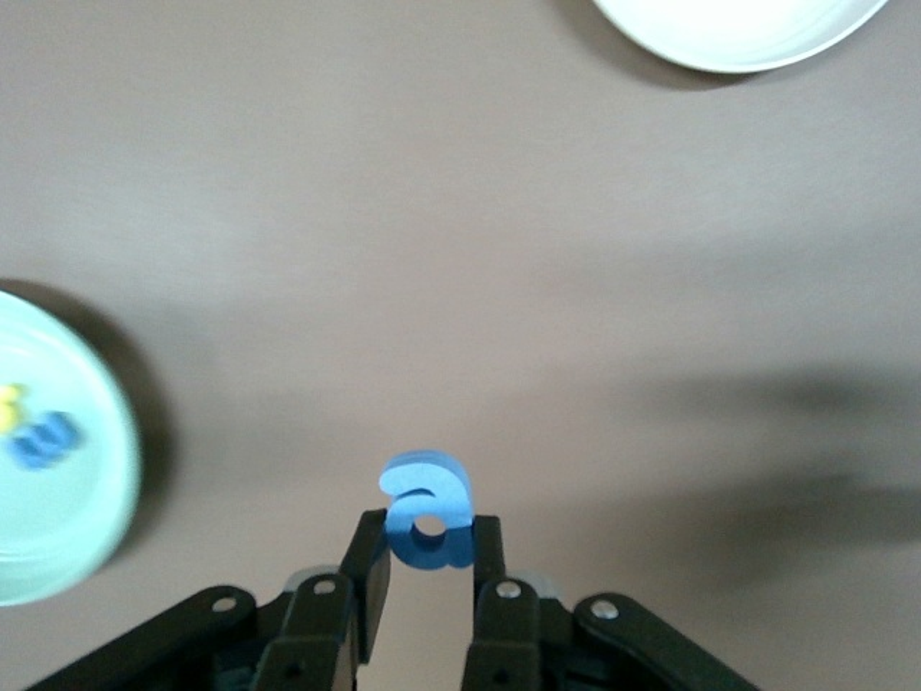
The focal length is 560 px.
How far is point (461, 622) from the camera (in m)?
0.376
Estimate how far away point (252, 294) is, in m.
0.334
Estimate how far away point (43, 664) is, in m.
0.377
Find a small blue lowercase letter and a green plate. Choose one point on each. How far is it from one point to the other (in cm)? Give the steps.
Small blue lowercase letter: at (426, 506), depth ≈ 14.6 cm
Green plate: at (72, 533), depth ≈ 34.8 cm
Gap in the image plane ≈ 24.9 cm
Depth gap = 34.8 - 14.6 = 20.2 cm
Total distance = √(gap in the image plane² + depth gap²) = √(24.9² + 20.2²) = 32.1 cm
